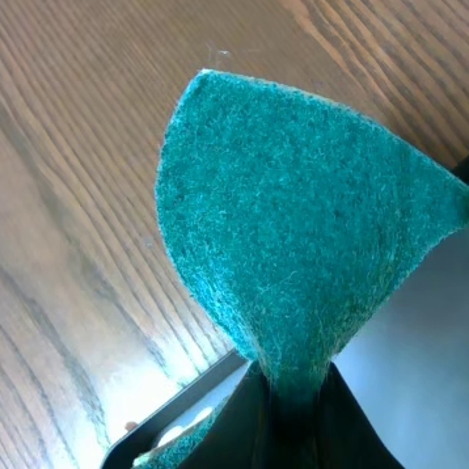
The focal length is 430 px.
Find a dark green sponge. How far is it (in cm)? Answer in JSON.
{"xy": [308, 207], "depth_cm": 8.4}
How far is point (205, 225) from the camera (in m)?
0.09
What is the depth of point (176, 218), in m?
0.09
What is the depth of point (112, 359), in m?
0.24
